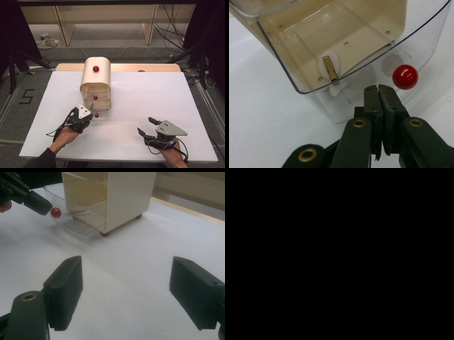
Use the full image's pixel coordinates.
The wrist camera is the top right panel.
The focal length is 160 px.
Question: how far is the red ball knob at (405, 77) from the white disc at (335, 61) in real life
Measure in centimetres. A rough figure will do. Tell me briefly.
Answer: Approximately 11 cm.

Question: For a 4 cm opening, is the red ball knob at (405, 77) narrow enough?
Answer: Yes.

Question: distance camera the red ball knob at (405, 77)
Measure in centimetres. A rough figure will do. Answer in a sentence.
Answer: The camera is 9 cm from the red ball knob at (405, 77).

